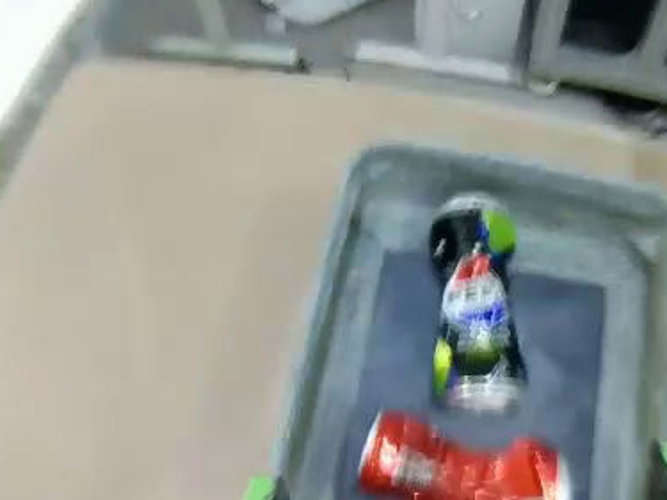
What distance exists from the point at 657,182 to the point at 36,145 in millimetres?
540

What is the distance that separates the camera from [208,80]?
1.834ft

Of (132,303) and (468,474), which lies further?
(132,303)

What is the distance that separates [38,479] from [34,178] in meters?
0.259

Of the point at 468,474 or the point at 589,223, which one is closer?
the point at 468,474

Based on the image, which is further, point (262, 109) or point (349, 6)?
point (349, 6)

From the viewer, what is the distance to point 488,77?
1661 mm

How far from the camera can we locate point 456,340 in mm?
382

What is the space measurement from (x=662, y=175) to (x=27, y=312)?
0.525 metres

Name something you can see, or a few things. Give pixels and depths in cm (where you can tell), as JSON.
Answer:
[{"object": "basket", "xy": [312, 385]}, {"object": "dark can", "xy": [477, 303], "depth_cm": 38.5}, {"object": "red can", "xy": [463, 472], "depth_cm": 34.6}]

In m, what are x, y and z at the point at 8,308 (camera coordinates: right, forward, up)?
(-0.258, 0.466, -0.042)

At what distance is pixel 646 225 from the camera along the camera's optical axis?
0.404 meters

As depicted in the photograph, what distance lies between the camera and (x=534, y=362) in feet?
1.356

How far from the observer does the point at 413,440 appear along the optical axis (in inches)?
13.84

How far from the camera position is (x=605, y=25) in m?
1.460

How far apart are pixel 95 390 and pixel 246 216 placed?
17.2 centimetres

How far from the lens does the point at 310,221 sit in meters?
0.485

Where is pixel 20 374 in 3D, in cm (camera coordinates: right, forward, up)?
(-23.6, 44.0, -9.0)
